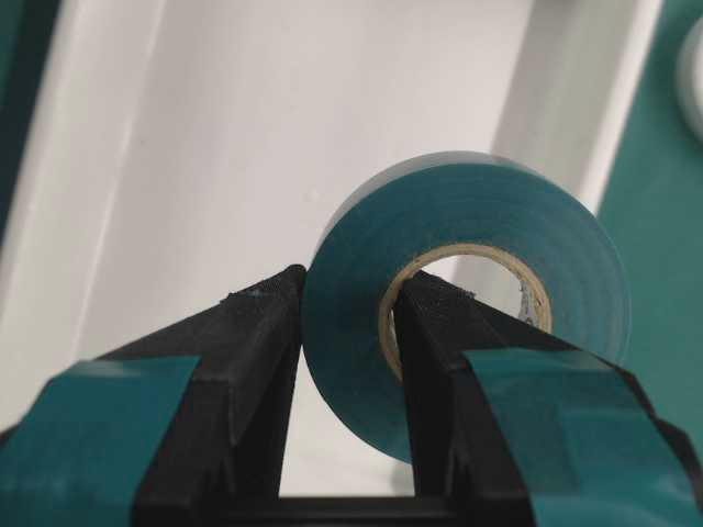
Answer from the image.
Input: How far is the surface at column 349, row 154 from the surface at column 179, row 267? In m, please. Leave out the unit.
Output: 0.094
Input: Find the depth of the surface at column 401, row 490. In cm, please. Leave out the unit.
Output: 33.3
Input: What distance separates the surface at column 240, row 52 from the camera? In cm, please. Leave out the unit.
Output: 31.2
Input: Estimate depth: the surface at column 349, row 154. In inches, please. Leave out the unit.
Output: 12.4
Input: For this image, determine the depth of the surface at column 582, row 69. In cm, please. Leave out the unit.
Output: 29.6
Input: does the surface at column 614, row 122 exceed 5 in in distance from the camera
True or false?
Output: True.
